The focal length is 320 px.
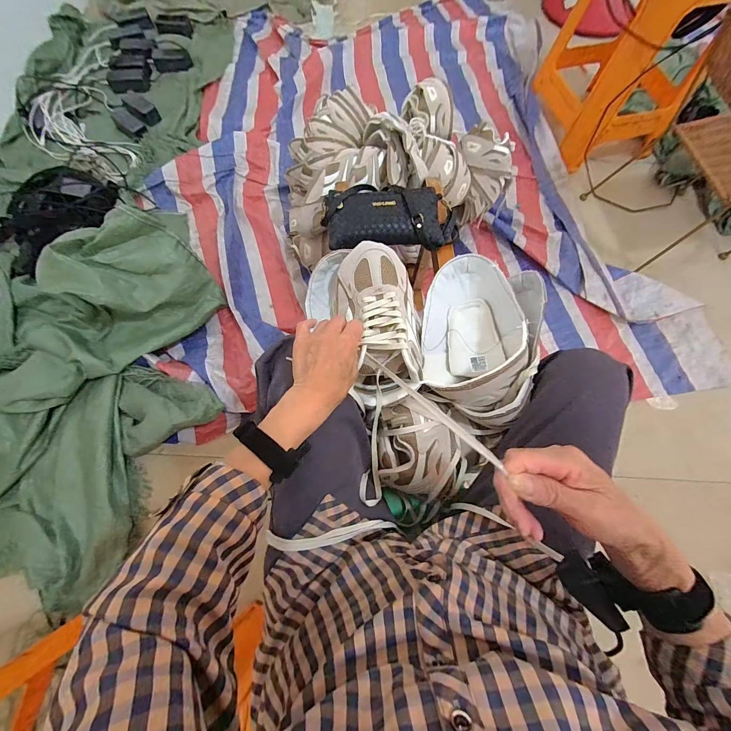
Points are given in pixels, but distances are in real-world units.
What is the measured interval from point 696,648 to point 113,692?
0.41 m

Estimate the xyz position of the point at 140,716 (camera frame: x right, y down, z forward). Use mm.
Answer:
(-119, 186, 171)

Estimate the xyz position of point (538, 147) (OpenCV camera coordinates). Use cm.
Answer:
(58.5, -73.8, 109.4)

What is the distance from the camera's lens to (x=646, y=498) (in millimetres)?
765

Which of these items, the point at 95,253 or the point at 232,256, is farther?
the point at 232,256

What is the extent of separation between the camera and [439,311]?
0.54 metres

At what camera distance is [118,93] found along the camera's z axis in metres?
1.13

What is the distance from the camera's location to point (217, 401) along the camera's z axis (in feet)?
2.42

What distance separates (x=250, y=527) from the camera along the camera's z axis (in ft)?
0.90

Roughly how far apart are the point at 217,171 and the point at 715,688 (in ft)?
4.56

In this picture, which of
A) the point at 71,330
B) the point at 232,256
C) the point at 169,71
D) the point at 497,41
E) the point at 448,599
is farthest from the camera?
the point at 497,41

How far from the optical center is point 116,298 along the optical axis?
703 millimetres

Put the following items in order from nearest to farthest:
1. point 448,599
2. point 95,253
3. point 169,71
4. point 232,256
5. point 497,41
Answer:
1. point 448,599
2. point 95,253
3. point 232,256
4. point 169,71
5. point 497,41

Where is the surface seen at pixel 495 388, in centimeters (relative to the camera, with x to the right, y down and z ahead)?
(18.1, 3.2, 45.0)

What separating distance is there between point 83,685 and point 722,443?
51.36 inches

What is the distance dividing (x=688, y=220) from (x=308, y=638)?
1565 millimetres

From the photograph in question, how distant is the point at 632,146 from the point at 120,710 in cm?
170.1

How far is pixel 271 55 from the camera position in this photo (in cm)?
125.4

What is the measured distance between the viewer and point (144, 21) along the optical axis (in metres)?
1.24

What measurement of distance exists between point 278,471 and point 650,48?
1.28 meters

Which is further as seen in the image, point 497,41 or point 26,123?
point 497,41

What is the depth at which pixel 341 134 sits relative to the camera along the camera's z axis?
745 mm

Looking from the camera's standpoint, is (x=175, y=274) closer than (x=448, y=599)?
No
